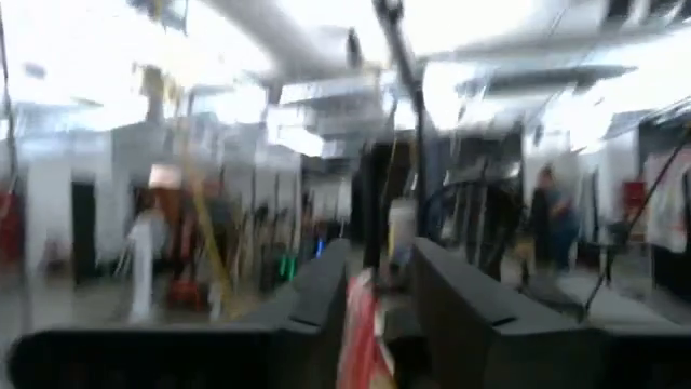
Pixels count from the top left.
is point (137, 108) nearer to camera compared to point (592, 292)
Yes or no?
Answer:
No
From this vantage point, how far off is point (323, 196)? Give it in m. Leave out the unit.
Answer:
4.83
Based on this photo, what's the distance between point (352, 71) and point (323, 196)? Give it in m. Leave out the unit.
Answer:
1.79
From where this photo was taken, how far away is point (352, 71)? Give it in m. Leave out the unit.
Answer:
3.65
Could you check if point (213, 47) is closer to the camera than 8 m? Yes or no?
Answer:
Yes
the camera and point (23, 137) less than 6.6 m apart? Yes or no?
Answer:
Yes
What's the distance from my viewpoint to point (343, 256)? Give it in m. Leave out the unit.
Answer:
0.09
